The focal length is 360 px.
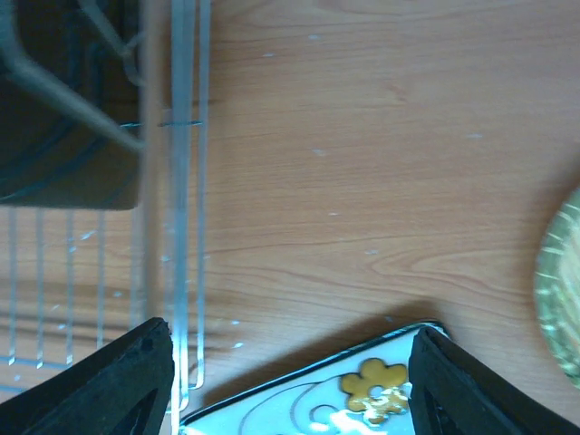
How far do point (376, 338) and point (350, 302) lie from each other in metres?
0.031

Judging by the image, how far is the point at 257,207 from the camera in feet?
0.891

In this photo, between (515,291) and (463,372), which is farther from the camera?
(515,291)

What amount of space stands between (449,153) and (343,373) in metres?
0.166

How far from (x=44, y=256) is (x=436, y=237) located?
13.14 inches

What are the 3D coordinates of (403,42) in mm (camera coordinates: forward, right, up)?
(245, 80, 121)

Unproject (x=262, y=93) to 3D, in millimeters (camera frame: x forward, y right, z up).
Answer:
(270, -21, 93)

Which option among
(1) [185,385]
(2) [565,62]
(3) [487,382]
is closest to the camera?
(3) [487,382]

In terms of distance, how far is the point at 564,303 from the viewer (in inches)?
8.18

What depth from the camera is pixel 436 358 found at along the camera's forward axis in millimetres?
76

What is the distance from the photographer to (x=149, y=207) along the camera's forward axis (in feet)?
0.964

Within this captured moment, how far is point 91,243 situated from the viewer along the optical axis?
0.308m

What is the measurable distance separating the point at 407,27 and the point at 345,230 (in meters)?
0.148

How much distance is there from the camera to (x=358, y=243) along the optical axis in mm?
254

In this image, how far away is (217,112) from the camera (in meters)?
0.279

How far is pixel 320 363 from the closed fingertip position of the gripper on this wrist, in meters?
0.165

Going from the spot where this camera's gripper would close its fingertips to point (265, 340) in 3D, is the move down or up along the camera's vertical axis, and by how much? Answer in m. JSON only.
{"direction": "down", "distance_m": 0.063}

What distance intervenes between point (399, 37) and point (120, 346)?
0.838ft

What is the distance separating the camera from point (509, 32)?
0.754 feet

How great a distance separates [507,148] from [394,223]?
87 millimetres

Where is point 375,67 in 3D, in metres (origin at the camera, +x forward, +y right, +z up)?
(0.250, 0.061, 0.105)

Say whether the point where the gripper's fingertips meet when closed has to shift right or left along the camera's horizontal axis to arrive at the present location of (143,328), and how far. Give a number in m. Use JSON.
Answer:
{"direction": "left", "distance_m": 0.036}

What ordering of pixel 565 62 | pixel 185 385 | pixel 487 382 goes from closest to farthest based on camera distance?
pixel 487 382 < pixel 565 62 < pixel 185 385

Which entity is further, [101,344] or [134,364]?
[101,344]

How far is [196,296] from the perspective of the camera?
0.284 m

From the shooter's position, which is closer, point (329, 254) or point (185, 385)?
point (329, 254)

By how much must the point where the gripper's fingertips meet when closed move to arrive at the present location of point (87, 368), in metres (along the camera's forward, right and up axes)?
(-0.028, -0.040, 0.003)
